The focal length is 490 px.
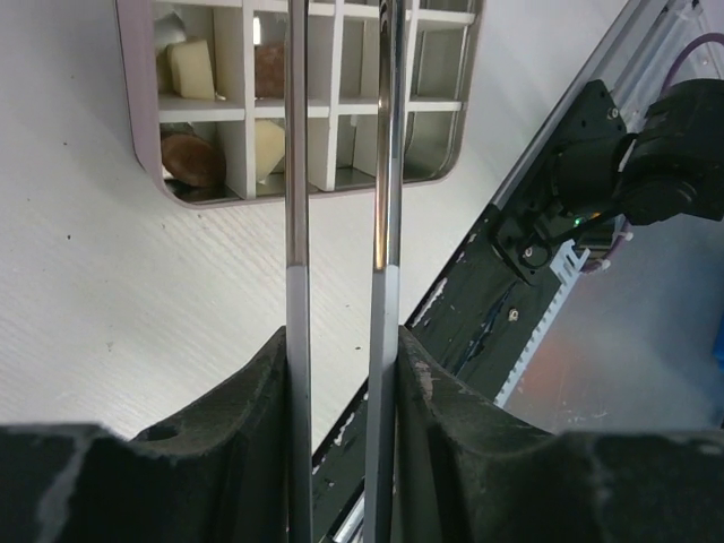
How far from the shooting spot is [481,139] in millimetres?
393

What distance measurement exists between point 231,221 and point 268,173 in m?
0.046

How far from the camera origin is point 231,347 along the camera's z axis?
0.294m

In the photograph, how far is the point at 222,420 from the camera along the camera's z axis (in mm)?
79

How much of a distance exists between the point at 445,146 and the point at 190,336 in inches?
7.59

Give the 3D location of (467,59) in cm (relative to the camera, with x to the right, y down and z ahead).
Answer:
(6.1, -12.3, 28.6)

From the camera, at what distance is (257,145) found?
243 mm

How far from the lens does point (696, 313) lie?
59.6 centimetres

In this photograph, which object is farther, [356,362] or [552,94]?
[552,94]

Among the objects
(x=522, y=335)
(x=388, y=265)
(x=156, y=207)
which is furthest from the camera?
(x=522, y=335)

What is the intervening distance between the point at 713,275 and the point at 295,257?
0.670 m

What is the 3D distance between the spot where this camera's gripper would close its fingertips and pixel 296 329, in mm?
34

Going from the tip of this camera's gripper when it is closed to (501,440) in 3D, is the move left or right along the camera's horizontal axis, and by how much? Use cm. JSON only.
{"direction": "right", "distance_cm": 2.5}

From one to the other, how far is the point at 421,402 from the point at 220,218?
8.86 inches

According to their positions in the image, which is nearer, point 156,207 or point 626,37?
point 156,207

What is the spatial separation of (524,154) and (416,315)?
17.3 centimetres

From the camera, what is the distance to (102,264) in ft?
0.831

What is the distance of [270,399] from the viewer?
0.092 meters

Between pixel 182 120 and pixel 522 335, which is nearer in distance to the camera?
pixel 182 120

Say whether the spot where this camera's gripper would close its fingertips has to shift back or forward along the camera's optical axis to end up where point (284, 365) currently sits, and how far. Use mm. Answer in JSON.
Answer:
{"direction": "back", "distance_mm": 40}

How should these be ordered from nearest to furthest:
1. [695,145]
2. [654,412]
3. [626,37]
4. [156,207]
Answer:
[156,207], [695,145], [626,37], [654,412]

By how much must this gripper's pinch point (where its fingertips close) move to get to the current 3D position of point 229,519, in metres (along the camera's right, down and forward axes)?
(-0.010, 0.011, -0.091)

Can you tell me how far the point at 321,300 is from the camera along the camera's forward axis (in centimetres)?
32.5

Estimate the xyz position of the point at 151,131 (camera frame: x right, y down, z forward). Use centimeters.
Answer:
(-9.2, -6.1, 21.0)

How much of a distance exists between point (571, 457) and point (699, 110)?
0.369 m

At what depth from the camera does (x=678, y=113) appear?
327 mm

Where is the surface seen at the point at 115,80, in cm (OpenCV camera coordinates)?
(-12.9, -9.9, 25.1)
